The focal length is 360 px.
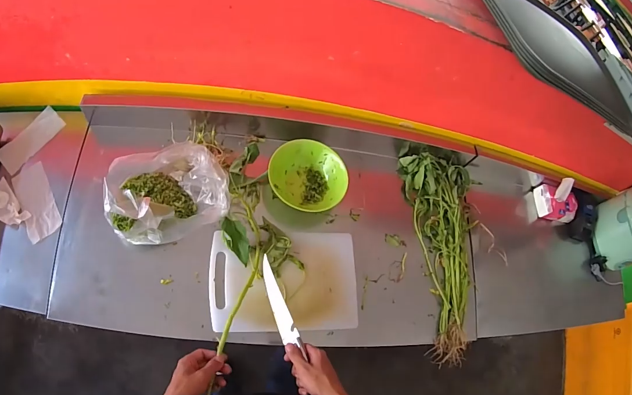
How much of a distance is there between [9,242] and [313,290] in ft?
2.31

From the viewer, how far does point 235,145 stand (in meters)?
0.82

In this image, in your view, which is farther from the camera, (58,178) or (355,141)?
(355,141)

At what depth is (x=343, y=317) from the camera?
2.370 ft

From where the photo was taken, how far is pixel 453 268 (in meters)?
0.84

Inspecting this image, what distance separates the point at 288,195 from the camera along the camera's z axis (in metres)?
0.79

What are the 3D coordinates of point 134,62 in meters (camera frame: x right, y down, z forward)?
(-0.371, -0.296, 0.646)

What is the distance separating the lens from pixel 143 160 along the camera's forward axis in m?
0.57

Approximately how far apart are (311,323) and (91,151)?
2.125 feet

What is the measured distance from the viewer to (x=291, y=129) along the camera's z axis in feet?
2.96

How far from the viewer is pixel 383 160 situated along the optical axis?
937 mm

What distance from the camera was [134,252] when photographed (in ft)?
2.16

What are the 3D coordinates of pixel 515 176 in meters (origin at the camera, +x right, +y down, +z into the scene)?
(0.705, -0.085, 1.107)

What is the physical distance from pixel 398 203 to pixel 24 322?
154.9 cm

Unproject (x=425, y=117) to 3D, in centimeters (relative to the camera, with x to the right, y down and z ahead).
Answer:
(27.6, -20.1, 84.7)

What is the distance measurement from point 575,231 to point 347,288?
0.95 m

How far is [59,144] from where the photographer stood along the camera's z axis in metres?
0.70

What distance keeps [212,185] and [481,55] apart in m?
0.60

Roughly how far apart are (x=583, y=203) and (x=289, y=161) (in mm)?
1069
